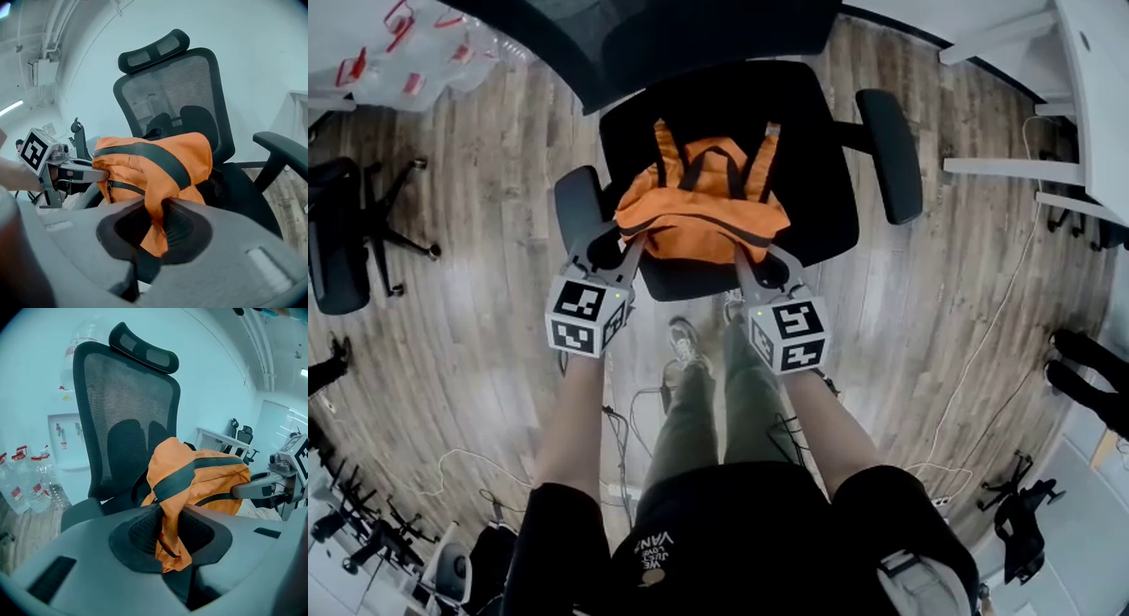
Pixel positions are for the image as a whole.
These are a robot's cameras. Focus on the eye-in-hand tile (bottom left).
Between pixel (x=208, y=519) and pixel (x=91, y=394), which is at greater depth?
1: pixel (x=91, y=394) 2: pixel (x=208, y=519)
1

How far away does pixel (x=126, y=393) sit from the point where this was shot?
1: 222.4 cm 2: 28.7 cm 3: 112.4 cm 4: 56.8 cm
2

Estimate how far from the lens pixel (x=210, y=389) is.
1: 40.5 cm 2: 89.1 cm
2

